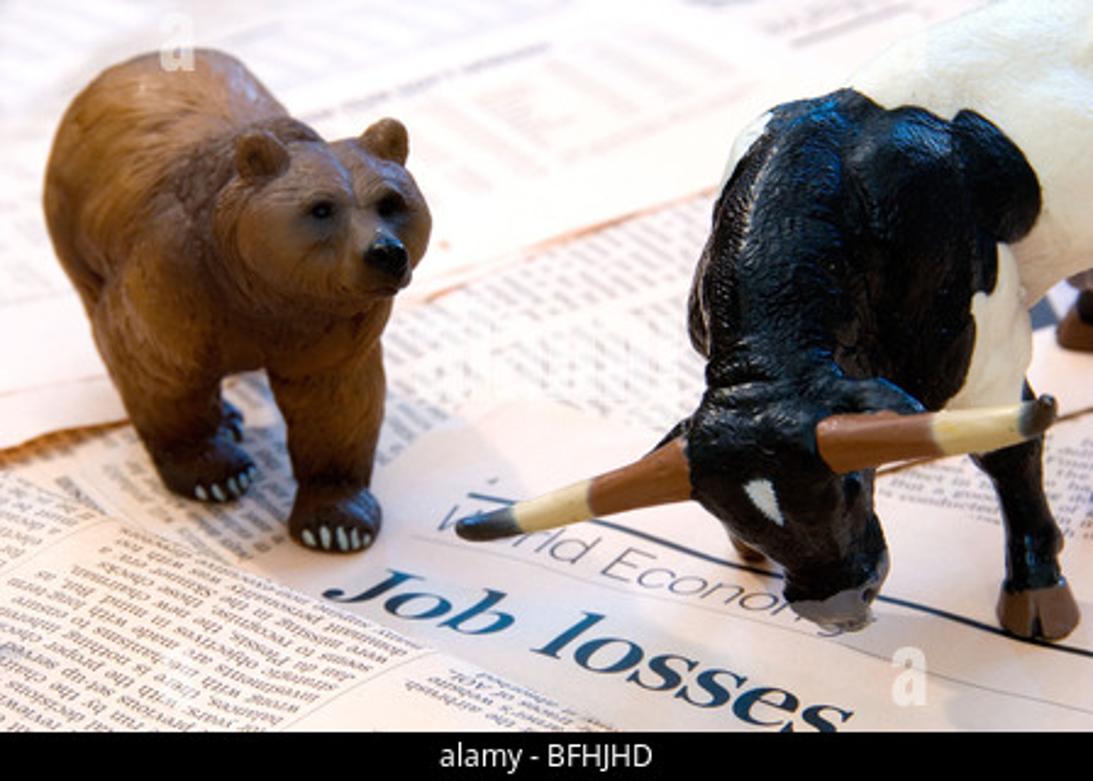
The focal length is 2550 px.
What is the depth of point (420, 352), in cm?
38.9
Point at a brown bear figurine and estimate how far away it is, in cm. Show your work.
Location: (240, 277)
Edges: (142, 57), (357, 545)
Span in the image = √((357 - 142)² + (545 - 57)²) = 533 px
Real span ≈ 6.8 cm
Depth = focal length × real span / span in the image = 2550 × 6.8 / 533 = 32.5 cm
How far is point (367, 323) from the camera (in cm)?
32.1
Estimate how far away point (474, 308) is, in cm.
40.0
